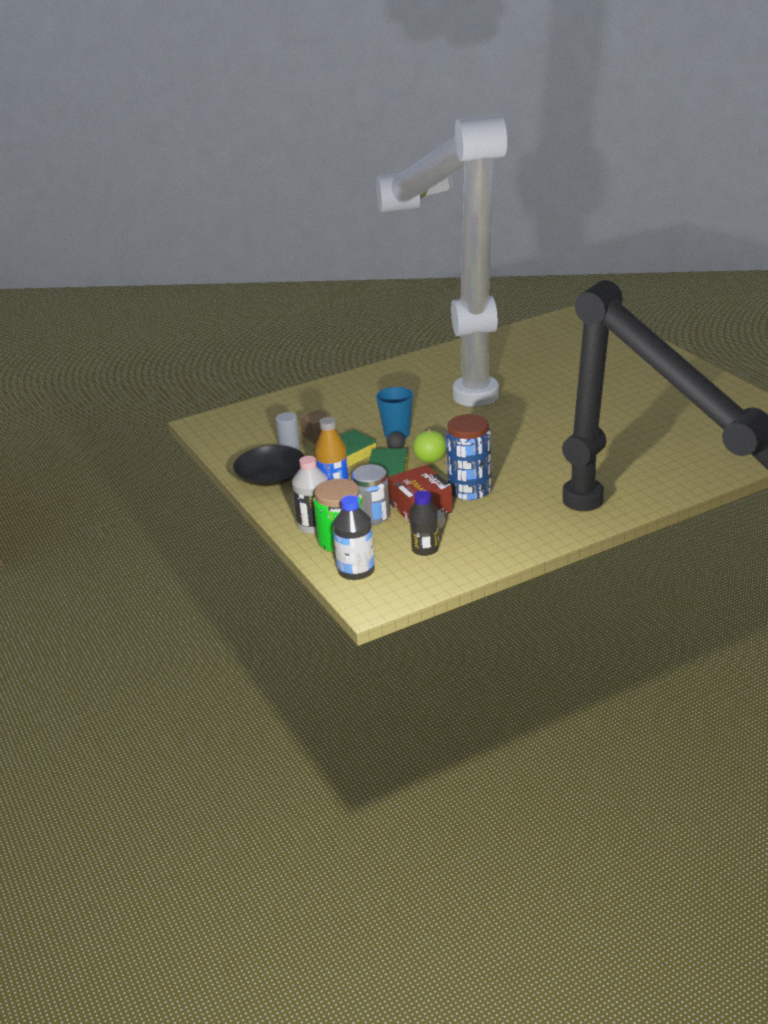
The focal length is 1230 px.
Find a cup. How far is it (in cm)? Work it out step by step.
Position in the image: (395, 410)
Endpoints: (379, 412), (411, 412)
Size in the image = 411 - 379 = 32 px
True size ≈ 6.8 cm
Depth = focal length * true size / size in the image = 1230 * 6.8 / 32 = 261.4 cm
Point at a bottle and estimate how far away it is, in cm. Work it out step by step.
Position in the image: (353, 541)
Endpoints: (349, 496), (356, 579)
Size in the image = sqrt((356 - 349)^2 + (579 - 496)^2) = 83 px
True size ≈ 15.6 cm
Depth = focal length * true size / size in the image = 1230 * 15.6 / 83 = 231.2 cm
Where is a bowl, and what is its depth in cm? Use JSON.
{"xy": [268, 465], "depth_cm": 257.7}
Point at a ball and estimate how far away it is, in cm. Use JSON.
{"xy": [395, 441], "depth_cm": 257.8}
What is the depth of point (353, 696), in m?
3.262
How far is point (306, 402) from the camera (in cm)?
282.5
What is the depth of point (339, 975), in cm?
252.2
